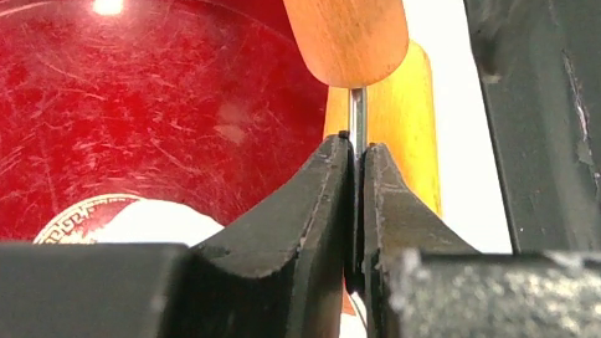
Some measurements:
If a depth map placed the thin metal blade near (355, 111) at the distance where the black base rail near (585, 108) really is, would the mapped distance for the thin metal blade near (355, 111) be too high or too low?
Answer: too high
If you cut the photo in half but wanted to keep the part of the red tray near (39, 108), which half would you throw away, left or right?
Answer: right
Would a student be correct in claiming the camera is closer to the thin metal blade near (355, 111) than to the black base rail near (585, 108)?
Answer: yes
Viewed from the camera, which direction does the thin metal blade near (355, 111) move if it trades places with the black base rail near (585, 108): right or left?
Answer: right
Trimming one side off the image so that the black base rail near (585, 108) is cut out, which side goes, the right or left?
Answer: right
